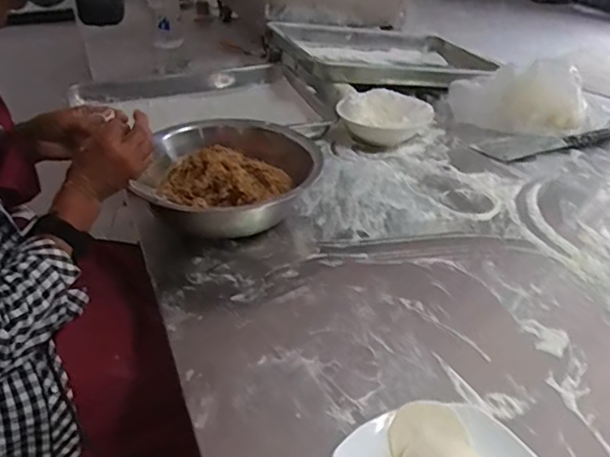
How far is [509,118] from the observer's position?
1057mm

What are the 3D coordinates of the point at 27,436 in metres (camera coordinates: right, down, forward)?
(-0.303, 0.228, 0.598)

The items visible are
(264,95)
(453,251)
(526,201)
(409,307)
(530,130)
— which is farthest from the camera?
(264,95)

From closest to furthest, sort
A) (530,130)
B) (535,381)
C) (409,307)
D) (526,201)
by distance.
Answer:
(535,381) → (409,307) → (526,201) → (530,130)

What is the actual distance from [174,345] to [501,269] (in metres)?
0.421

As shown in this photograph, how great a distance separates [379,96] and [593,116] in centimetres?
39.0

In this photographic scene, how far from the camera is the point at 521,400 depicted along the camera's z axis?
1.881 feet

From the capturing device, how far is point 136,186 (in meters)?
0.679

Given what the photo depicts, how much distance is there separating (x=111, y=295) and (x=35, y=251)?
0.699 feet

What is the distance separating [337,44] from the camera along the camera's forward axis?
1386 millimetres

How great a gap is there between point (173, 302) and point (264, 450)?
0.224 meters

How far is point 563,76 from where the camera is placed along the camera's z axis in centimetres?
101.7

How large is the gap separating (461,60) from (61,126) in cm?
111.1

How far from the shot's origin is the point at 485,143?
3.434ft

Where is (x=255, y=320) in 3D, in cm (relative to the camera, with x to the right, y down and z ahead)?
(-5.7, 10.5, 64.6)

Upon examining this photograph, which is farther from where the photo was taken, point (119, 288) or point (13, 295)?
point (119, 288)

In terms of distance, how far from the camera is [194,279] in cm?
69.9

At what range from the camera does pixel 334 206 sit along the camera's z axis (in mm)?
842

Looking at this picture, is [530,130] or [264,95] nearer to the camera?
[530,130]

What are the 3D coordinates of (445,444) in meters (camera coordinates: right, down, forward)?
(0.120, 0.185, 0.491)

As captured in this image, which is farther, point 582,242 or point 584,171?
point 584,171

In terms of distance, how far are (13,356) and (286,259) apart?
1.124 ft

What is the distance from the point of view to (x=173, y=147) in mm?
890
